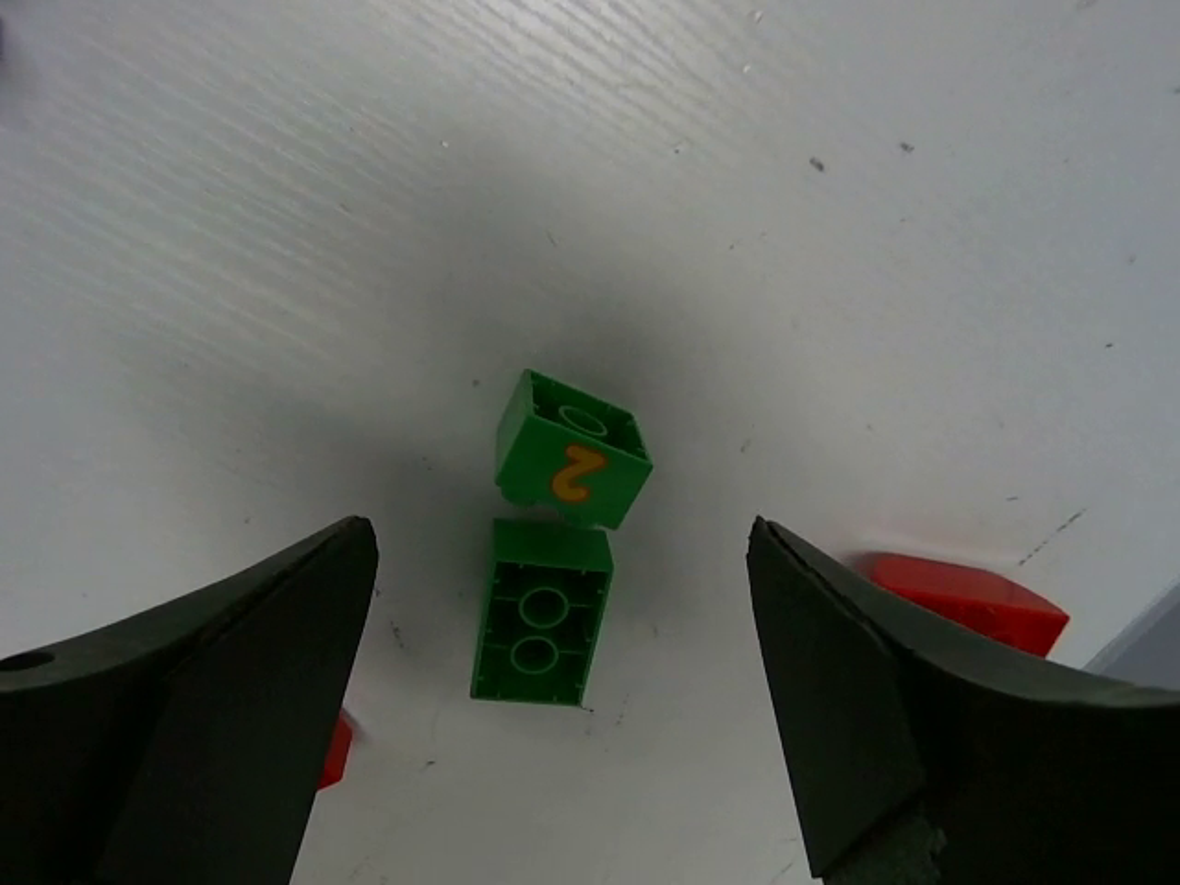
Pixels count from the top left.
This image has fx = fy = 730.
- Dragging a cursor across the photo from the right edge to the left edge, which would it pass first, the green brick at column 550, row 570 or the red lego at column 981, row 600?
a. the green brick
b. the red lego
- b. the red lego
- If the robot visits the green brick at column 550, row 570 first and then the red lego at column 981, row 600, which way does it travel between them, left or right?
a. right
b. left
- a. right
